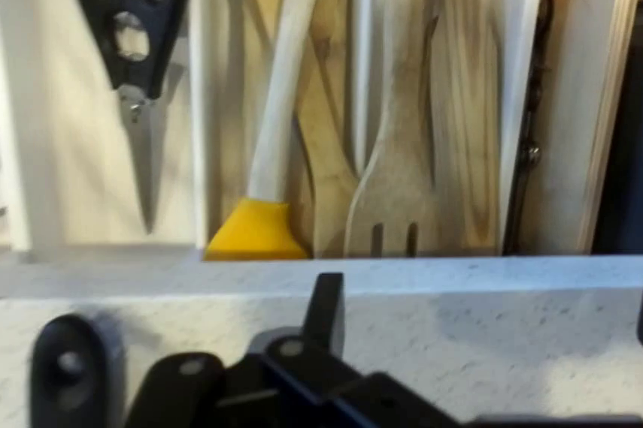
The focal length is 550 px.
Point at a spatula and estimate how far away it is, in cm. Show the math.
Location: (463, 78)
Edge pixels: (431, 108), (497, 107)
Size in pixels = √((497 - 431)² + (108 - 107)²) = 66 px
Actual size ≈ 4.2 cm
Depth = focal length · actual size / size in pixels = 550 · 4.2 / 66 = 35.0 cm
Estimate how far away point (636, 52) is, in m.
0.33
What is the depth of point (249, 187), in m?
0.31
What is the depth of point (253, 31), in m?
0.31
